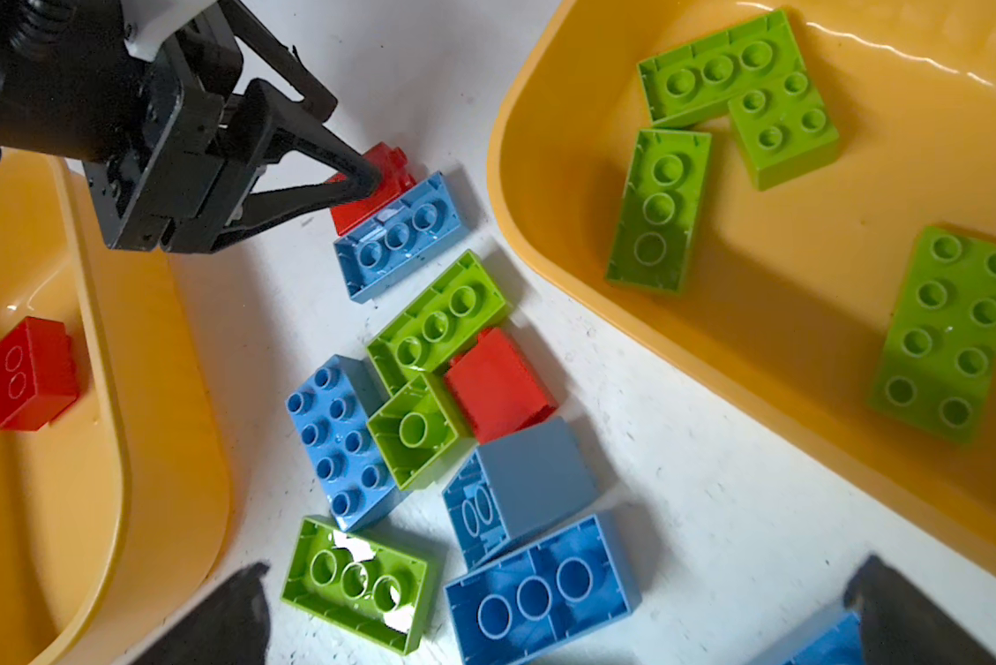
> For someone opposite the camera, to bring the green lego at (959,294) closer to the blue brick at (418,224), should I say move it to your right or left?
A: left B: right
B
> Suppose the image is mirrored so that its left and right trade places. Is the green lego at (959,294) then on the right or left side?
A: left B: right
A
